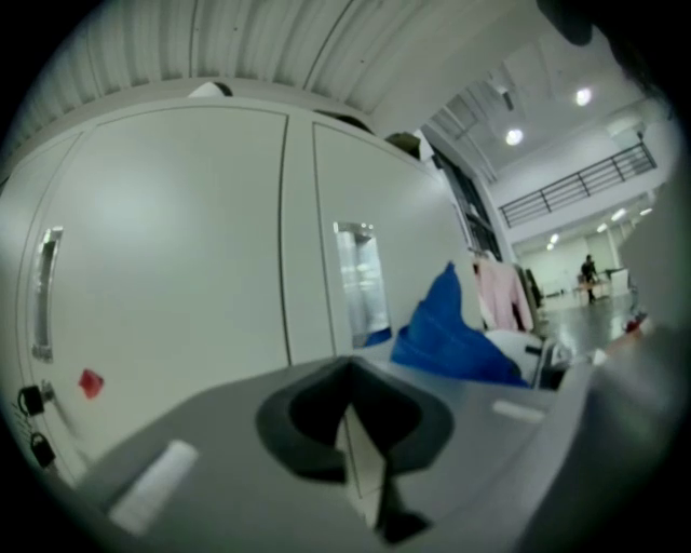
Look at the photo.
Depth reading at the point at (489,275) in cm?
74.3 cm
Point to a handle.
(356,280)
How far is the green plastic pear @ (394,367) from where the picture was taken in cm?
I can't find the green plastic pear in this picture.
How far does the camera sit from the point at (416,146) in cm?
24.2 cm
